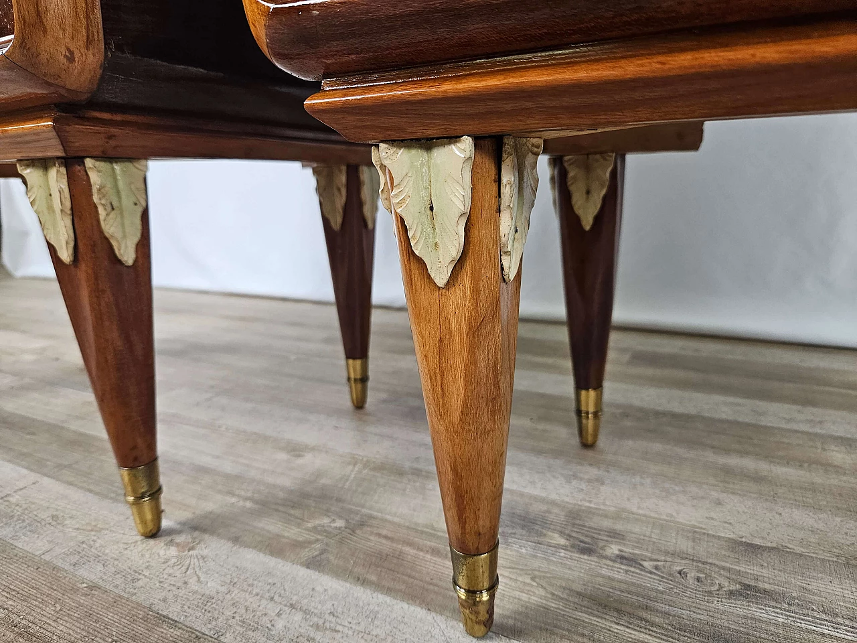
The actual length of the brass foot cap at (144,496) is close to 5 centimeters.
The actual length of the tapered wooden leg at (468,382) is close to 25 centimeters.
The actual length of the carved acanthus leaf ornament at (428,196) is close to 7 centimeters.
